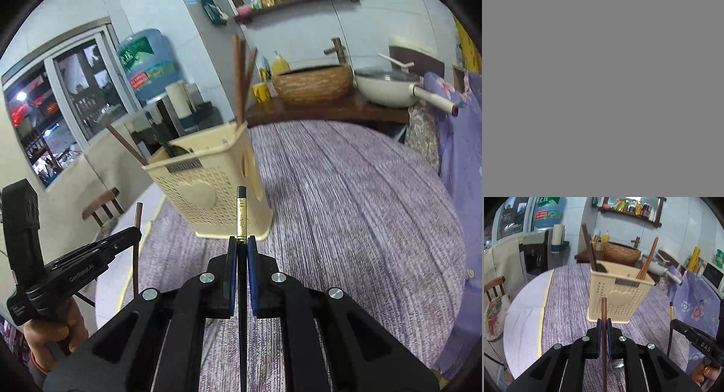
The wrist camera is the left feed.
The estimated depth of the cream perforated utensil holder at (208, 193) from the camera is 22.2 cm.
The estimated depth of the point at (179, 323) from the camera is 4.7 cm.
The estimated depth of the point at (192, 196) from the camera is 23.5 cm.
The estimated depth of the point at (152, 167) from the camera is 21.5 cm.
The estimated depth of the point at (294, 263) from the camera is 21.8 cm.
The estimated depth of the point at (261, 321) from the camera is 17.2 cm.
